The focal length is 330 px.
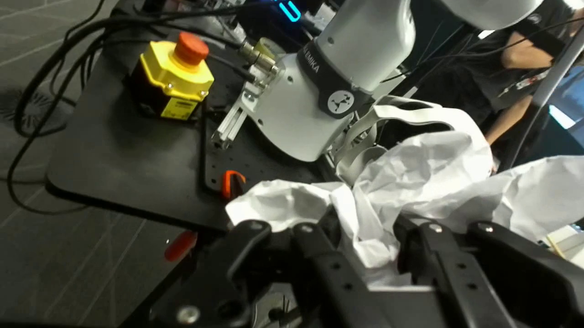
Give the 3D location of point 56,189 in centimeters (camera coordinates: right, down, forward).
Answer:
(-20.9, 2.1, 29.5)

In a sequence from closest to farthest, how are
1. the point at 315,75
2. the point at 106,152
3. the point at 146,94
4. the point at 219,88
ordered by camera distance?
the point at 106,152
the point at 146,94
the point at 315,75
the point at 219,88

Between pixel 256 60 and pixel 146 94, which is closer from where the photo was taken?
pixel 146 94

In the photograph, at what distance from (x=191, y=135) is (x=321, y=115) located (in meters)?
0.176

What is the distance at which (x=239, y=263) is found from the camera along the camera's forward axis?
103 mm

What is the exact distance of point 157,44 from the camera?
1.242ft

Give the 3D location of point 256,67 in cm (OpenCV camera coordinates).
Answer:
(-4.8, -13.1, 44.1)

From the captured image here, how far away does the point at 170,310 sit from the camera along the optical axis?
8.2 centimetres

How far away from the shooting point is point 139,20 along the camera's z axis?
1.420 ft

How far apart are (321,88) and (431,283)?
1.196 ft

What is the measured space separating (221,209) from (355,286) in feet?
1.060

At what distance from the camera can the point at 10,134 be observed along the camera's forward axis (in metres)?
1.071

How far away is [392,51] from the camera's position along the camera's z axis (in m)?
0.402

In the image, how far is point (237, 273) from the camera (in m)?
0.101

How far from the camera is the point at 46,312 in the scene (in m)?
0.834

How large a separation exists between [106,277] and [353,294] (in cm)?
108.8

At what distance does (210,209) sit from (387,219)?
0.276 metres

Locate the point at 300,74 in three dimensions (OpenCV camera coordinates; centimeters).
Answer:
(0.9, -12.0, 44.1)

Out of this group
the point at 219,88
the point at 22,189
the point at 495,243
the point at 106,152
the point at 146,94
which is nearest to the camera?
the point at 495,243

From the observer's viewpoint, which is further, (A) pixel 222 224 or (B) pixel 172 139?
(B) pixel 172 139

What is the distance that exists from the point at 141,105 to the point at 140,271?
80.3 centimetres

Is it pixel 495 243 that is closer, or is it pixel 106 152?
pixel 495 243

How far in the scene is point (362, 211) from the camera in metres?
0.147
